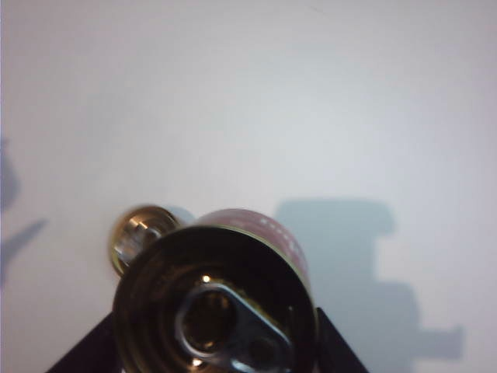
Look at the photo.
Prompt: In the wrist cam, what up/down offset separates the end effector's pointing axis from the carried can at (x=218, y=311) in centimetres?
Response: 1.0 up

